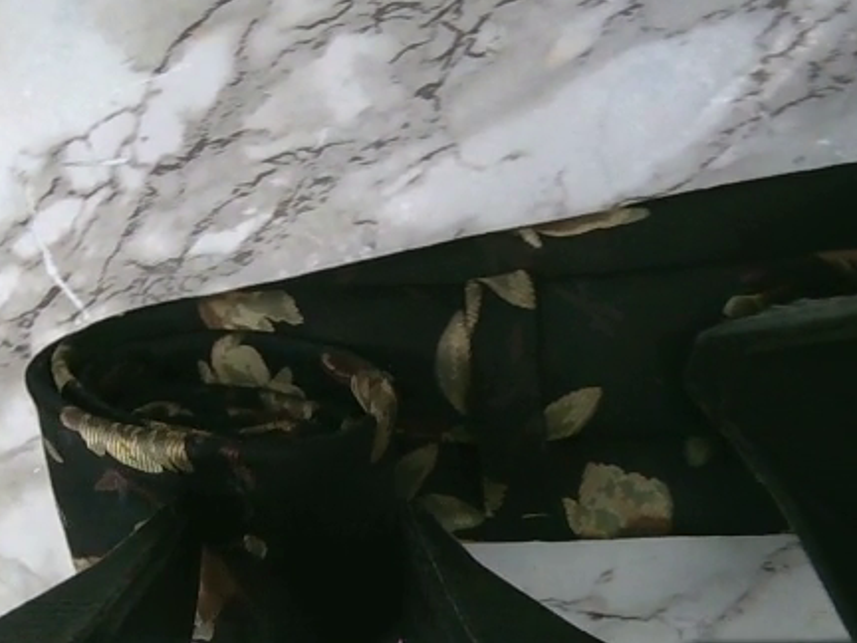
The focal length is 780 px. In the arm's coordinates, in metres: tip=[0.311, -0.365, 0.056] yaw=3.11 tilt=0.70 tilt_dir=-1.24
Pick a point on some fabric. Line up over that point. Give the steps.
Fabric: pixel (489, 380)
Going straight down, the gripper lands at: (298, 516)
Offset right in the picture ≈ 0.032 m
Offset up in the picture ≈ 0.025 m
Picture right, in the arm's axes = (cos(yaw), sin(yaw)) = (cos(3.11), sin(3.11)) = (-1.000, 0.032)
Picture up, in the arm's axes = (-sin(yaw), cos(yaw)) = (-0.032, -1.000)
Move = offset right × picture right + offset up × picture up = 0.032 × (-1.000, 0.032) + 0.025 × (-0.032, -1.000) = (-0.033, -0.024) m
Target = tip + move = (0.311, -0.365) + (-0.033, -0.024) = (0.278, -0.389) m
Distance to move = √((-0.033)² + (-0.024)²) = 0.041 m
Already lined up (within 0.02 m)? 0.041 ≥ 0.02, so no
